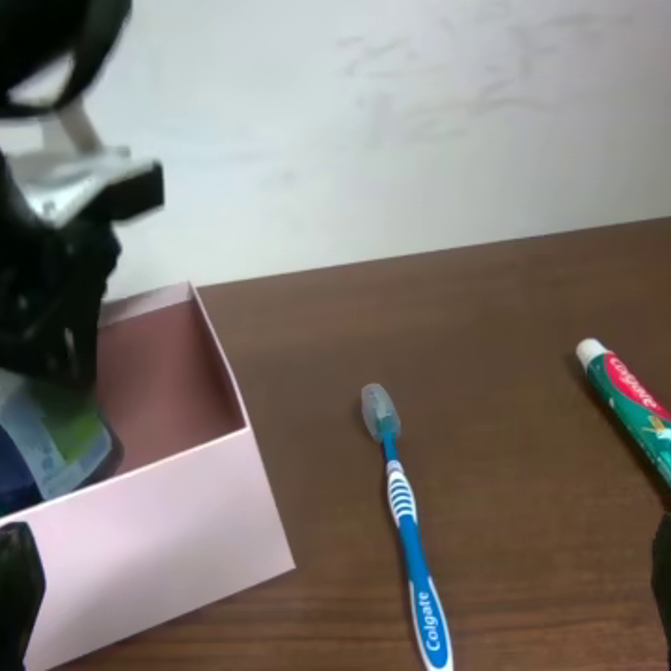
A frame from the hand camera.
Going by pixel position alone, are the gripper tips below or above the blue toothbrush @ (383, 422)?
The gripper tips appear below the blue toothbrush @ (383, 422) in the camera image.
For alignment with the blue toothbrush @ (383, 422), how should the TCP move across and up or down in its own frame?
It's 1.2 inches to the right and 5.1 inches down in the gripper's frame.
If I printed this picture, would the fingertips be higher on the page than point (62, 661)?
Yes.
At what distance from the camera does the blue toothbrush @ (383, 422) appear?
Around 14.4 inches.
